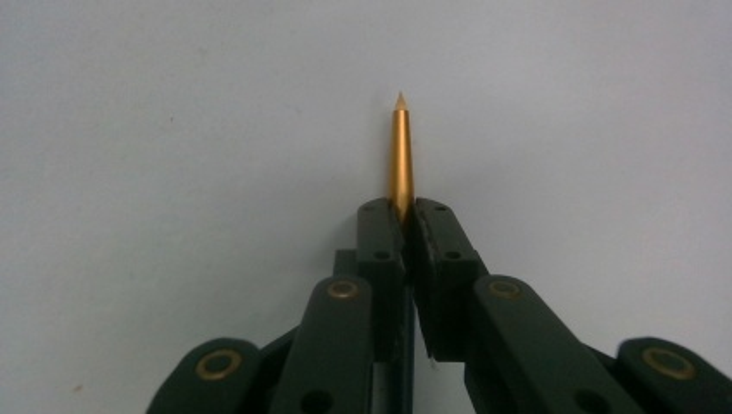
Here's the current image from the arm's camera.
the pencil @ column 401, row 156 depth (from camera)	10.5 cm
distance from the pencil @ column 401, row 156 to the surface at column 315, row 68	3.7 cm
straight-line distance the surface at column 235, row 250 to the surface at column 235, row 121	3.6 cm
the surface at column 629, row 257 depth (from camera)	13.2 cm
estimated 3D distance, the surface at column 176, row 275 to the surface at column 460, row 156	9.0 cm
